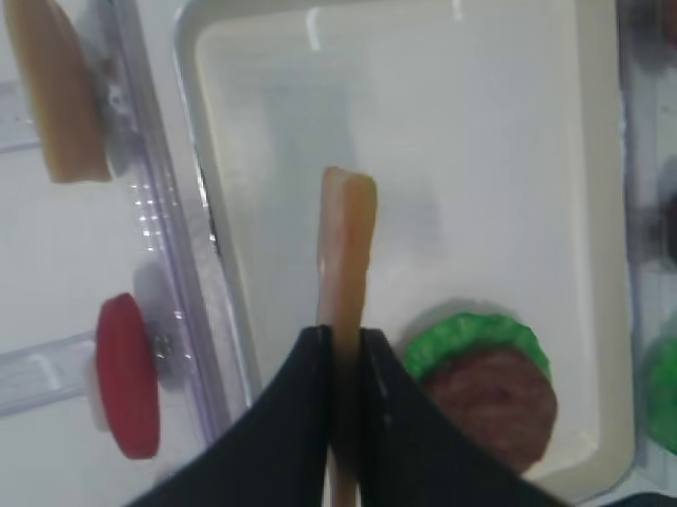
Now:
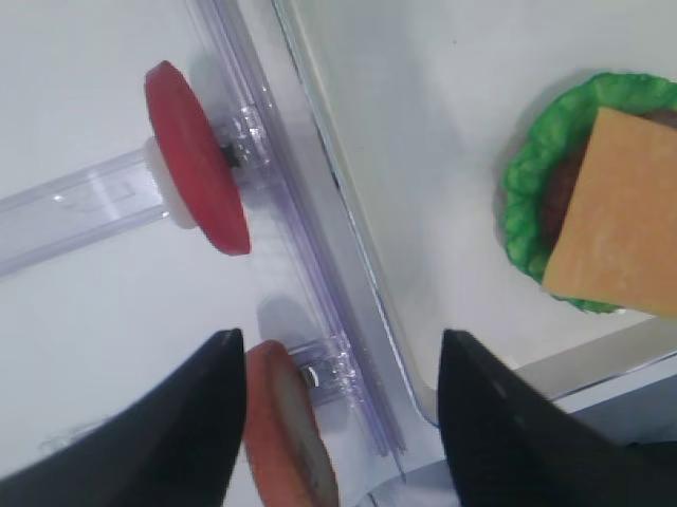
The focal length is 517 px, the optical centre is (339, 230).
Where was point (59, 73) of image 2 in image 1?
[15, 275]
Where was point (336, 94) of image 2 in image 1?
[257, 305]
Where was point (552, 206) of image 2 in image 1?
hidden
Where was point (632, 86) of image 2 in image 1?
[486, 325]
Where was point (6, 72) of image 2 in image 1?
out of view
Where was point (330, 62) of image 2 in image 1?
[254, 281]
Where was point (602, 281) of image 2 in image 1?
hidden
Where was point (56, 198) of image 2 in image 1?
out of view
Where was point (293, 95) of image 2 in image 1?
[220, 306]
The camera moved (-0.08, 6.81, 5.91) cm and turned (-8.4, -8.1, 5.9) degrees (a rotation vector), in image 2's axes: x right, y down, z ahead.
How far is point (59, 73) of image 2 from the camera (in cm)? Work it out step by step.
Same point in image 1: (15, 275)
Lens distortion: small
Corrected for the turn = (15, 275) rotated by (8.4, 8.1, -5.9) degrees = (113, 226)
Parallax in y = 226 - 73 = 153 px
Pixels from centre = 226 - 230 = -4 px
Depth = (focal length · move down - pixels from centre · move ahead) / parallax = (517 · 6.81 - (-4) · 5.91) / 153 = (3520.77 - (-23.64)) / 153 = 3544.41 / 153 = 23.2 cm
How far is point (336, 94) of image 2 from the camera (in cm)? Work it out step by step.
Same point in image 1: (257, 305)
Lens distortion: small
Corrected for the turn = (257, 305) rotated by (8.4, 8.1, -5.9) degrees = (335, 232)
Parallax in y = 232 - 94 = 138 px
Pixels from centre = 232 - 230 = 2 px
Depth = (focal length · move down - pixels from centre · move ahead) / parallax = (517 · 6.81 - 2 · 5.91) / 138 = (3520.77 - 11.82) / 138 = 3508.95 / 138 = 25.4 cm
